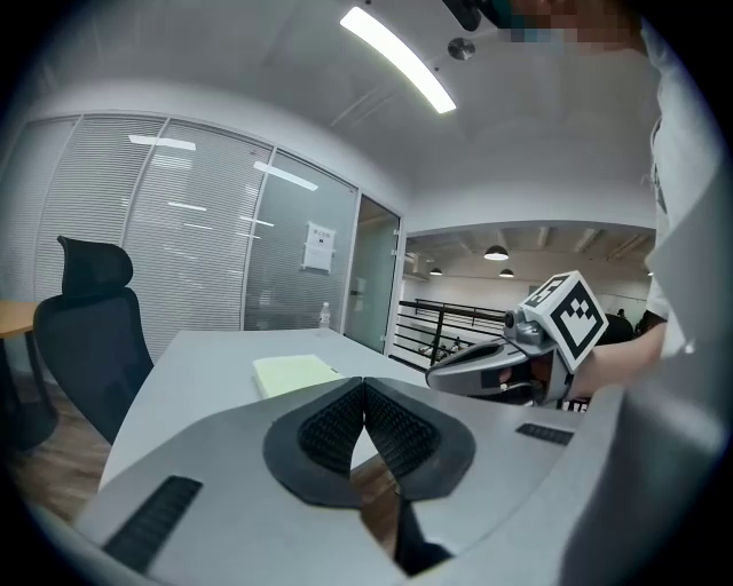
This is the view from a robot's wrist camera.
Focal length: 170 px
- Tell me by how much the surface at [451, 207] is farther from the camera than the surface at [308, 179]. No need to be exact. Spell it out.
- sixty-eight centimetres
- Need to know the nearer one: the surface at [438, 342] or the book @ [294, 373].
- the book @ [294, 373]
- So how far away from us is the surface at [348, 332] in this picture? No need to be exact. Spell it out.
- two hundred thirty-seven centimetres
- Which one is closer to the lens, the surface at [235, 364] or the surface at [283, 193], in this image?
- the surface at [235, 364]
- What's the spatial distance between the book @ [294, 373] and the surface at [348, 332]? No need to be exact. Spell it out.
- one hundred ninety-one centimetres
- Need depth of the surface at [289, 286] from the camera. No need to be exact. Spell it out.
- one hundred fifty-eight centimetres
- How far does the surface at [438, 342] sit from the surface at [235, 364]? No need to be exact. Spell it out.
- two hundred twenty-eight centimetres
